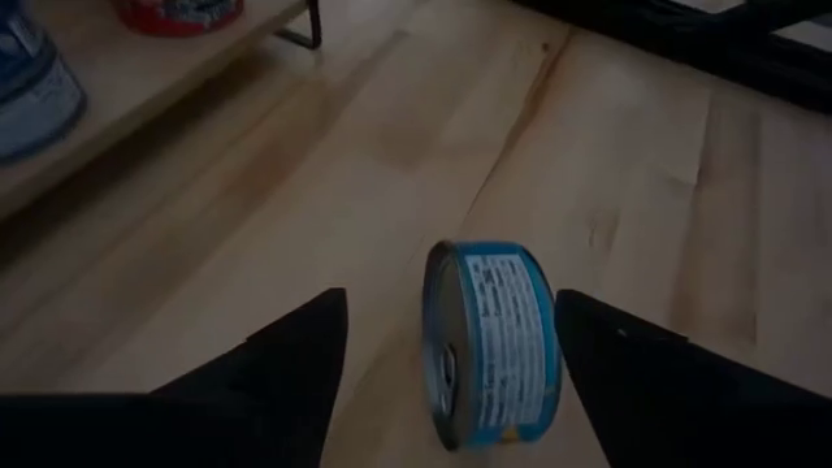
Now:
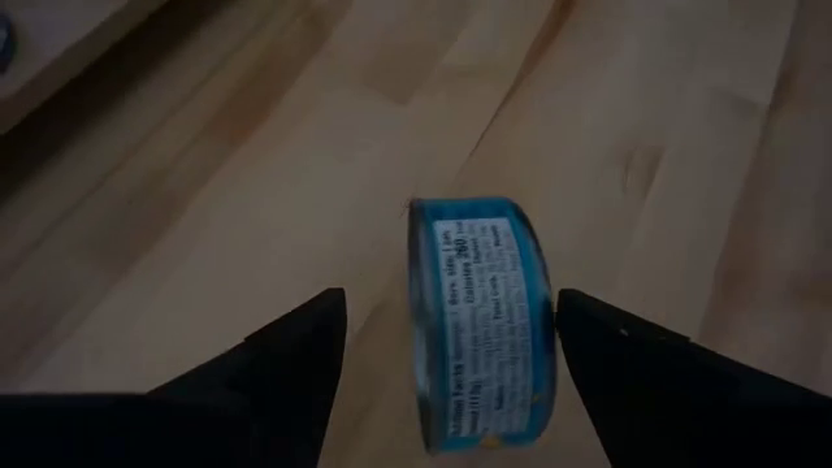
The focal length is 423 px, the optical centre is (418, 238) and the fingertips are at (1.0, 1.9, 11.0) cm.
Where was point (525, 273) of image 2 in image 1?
[537, 295]
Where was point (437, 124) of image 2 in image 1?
[437, 188]
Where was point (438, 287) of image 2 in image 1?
[474, 304]
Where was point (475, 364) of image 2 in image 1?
[503, 363]
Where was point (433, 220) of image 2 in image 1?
[464, 254]
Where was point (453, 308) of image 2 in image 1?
[485, 319]
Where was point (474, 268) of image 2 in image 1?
[499, 290]
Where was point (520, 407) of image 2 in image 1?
[535, 400]
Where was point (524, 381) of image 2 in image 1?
[539, 378]
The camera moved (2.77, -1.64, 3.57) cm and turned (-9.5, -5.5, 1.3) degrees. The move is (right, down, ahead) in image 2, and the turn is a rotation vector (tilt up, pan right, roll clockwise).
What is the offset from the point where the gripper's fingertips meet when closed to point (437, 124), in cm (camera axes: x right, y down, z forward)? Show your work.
Match in image 1: (437, 188)
Lens distortion: small
With the camera's turn undone = (437, 188) rotated by (9.5, 5.5, -1.3) degrees = (477, 113)
Disparity in x = 477 - 437 = 40 px
Pixels from centre = 477 - 418 = 59 px
Depth = (focal length × move right - pixels from centre × move ahead) / disparity = (423 × 2.77 - 59 × 3.57) / 40 = (1171.71 - 210.63) / 40 = 961.08 / 40 = 24.0 cm
Right of the camera = (x - centre x) × depth / focal length = (437 - 418) × 24.0 / 423 = 1.1 cm
Down from the camera = (y - centre y) × depth / focal length = (124 - 238) × 24.0 / 423 = -6.5 cm
Offset = (right, down, depth) - fingertips = (1.1, -6.5, 24.0) - (1.0, 1.9, 11.0) = (0.1, -8.4, 13.0) cm
Between the fingers? no
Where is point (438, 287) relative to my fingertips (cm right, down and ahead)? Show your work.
Match in image 1: (474, 304)
Lens distortion: small
With the camera's turn undone = (474, 304) rotated by (9.5, 5.5, -1.3) degrees = (516, 232)
Disparity in x = 516 - 438 = 78 px
Pixels from centre = 516 - 418 = 98 px
Depth = (focal length × move right - pixels from centre × move ahead) / disparity = (423 × 2.77 - 98 × 3.57) / 78 = (1171.71 - 349.86) / 78 = 821.85 / 78 = 10.5 cm
Right of the camera = (x - centre x) × depth / focal length = (438 - 418) × 10.5 / 423 = 0.5 cm
Down from the camera = (y - centre y) × depth / focal length = (287 - 238) × 10.5 / 423 = 1.2 cm
Offset = (right, down, depth) - fingertips = (0.5, 1.2, 10.5) - (1.0, 1.9, 11.0) = (-0.5, -0.7, -0.5) cm
Between the fingers? yes
